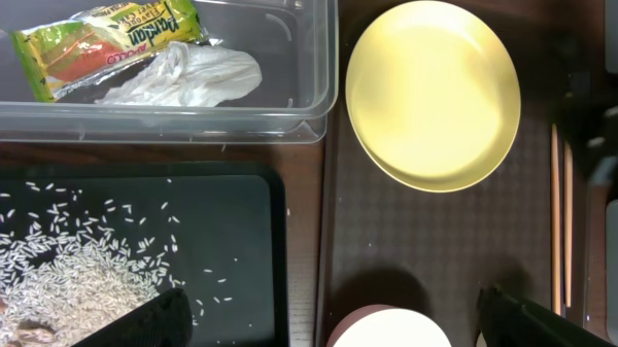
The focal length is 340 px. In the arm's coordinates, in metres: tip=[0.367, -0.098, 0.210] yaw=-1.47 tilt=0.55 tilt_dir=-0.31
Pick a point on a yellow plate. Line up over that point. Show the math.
Yellow plate: pixel (434, 87)
Spot straight below the gripper: (273, 232)
Error right in the image ≈ 0.156 m
Error up in the image ≈ 0.146 m
Image right, in the arm's axes = (cos(yaw), sin(yaw)) = (cos(-1.47), sin(-1.47)) = (0.101, -0.995)
Image up, in the arm's axes = (-sin(yaw), cos(yaw)) = (0.995, 0.101)
Move = error right * image right + error up * image up = 0.156 * (0.101, -0.995) + 0.146 * (0.995, 0.101) = (0.161, -0.140) m
Target = tip + move = (0.367, -0.098) + (0.161, -0.140) = (0.528, -0.238) m
Distance to move = sqrt(0.161^2 + (-0.140)^2) = 0.213 m
Lined up to begin with (within 0.02 m)? 0.213 >= 0.02, so no
